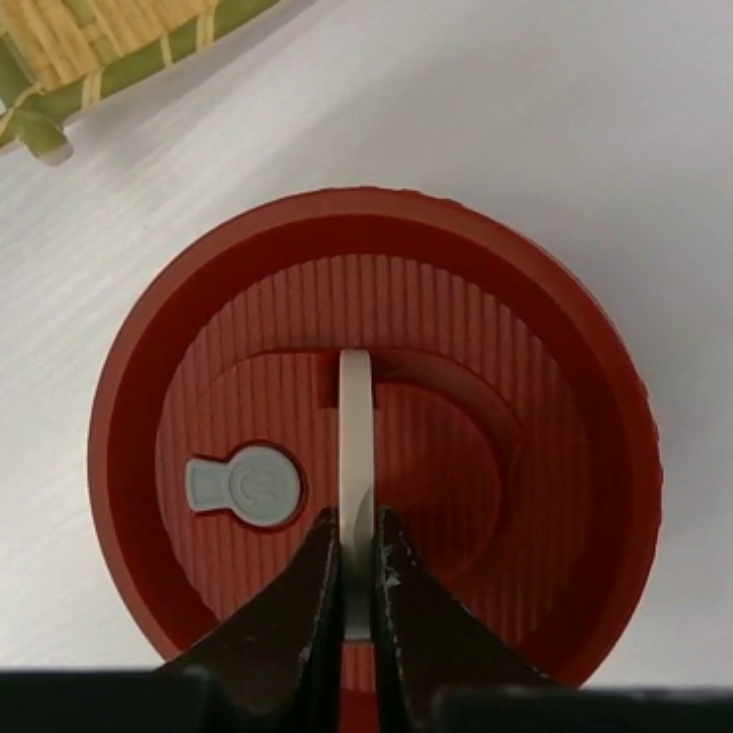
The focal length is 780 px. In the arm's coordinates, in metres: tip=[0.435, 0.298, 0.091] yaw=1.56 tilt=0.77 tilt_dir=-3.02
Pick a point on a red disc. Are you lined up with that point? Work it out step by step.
Red disc: at (511, 422)
Going straight down, the gripper lands at: (392, 463)
Error right in the picture ≈ 0.029 m
Error up in the picture ≈ 0.020 m
Picture right, in the arm's axes = (cos(yaw), sin(yaw)) = (cos(1.56), sin(1.56)) = (0.011, 1.000)
Picture up, in the arm's axes = (-sin(yaw), cos(yaw)) = (-1.000, 0.011)
Move = error right * picture right + error up * picture up = 0.029 * (0.011, 1.000) + 0.020 * (-1.000, 0.011) = (-0.020, 0.029) m
New position = tip + move = (0.435, 0.298) + (-0.020, 0.029) = (0.415, 0.327) m
Distance to move = sqrt((-0.020)^2 + 0.029^2) = 0.035 m
Lined up (within 0.02 m)? 0.035 >= 0.02, so no
